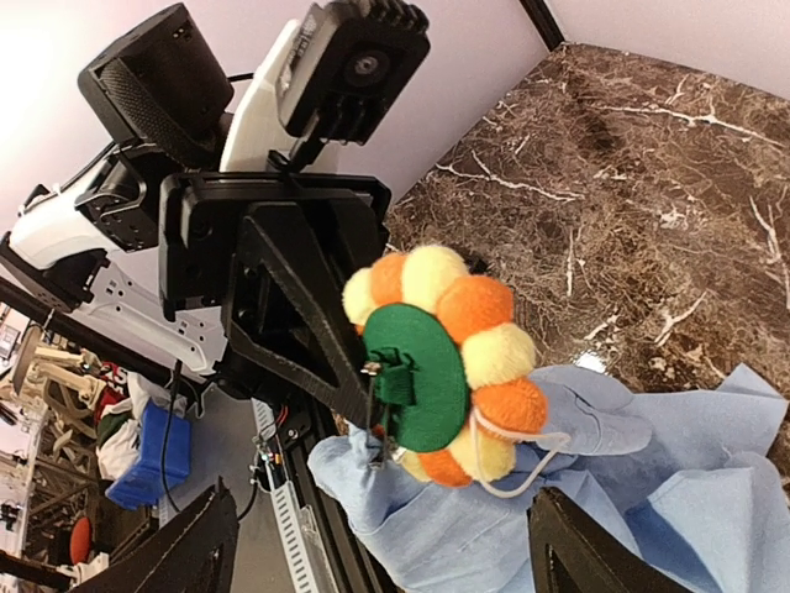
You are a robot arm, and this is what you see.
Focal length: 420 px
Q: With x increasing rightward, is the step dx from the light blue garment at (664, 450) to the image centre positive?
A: No
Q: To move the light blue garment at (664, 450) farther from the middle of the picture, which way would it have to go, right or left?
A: Right
